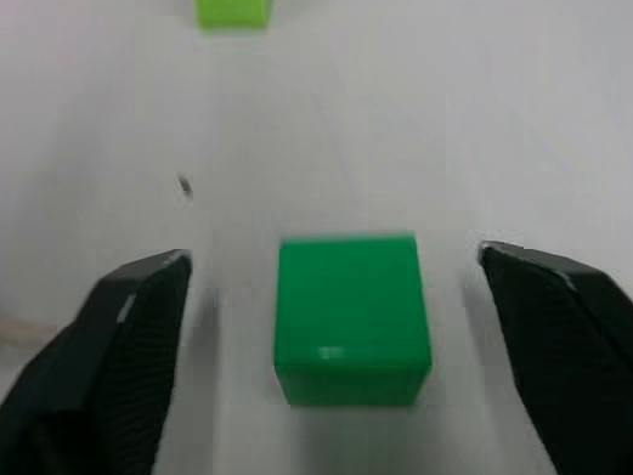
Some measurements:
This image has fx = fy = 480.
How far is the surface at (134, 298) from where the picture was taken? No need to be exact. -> 7cm
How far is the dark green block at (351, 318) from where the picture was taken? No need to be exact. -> 9cm
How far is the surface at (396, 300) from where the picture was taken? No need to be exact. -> 9cm
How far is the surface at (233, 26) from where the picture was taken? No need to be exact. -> 20cm
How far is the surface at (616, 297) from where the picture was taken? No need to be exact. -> 7cm
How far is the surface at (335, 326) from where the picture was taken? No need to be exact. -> 9cm
